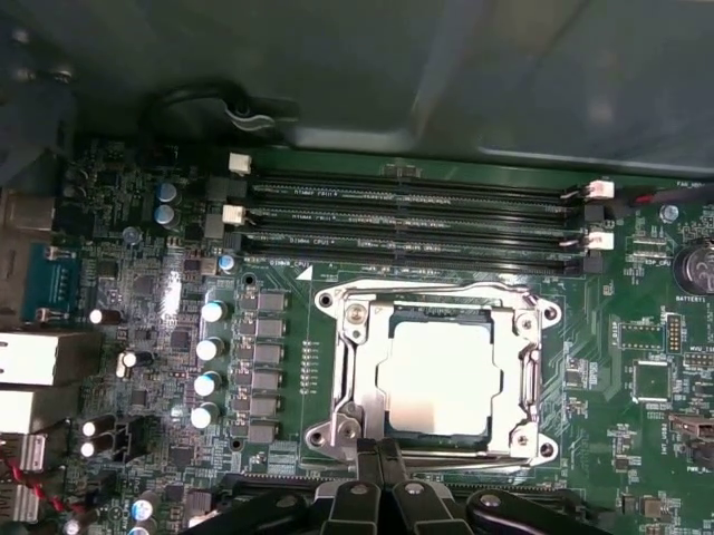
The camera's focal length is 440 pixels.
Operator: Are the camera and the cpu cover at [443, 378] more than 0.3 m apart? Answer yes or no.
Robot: no
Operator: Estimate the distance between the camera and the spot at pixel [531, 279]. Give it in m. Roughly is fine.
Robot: It's 0.19 m away.
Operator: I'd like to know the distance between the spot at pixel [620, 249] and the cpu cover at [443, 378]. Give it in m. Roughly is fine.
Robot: Roughly 0.10 m in a straight line.
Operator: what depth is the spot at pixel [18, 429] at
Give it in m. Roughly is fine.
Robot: Close to 0.15 m.
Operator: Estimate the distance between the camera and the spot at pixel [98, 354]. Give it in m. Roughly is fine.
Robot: 0.18 m from the camera.
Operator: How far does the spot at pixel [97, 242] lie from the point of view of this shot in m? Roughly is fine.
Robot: About 0.18 m.
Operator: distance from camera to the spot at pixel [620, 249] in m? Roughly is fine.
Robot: It's 0.19 m away.
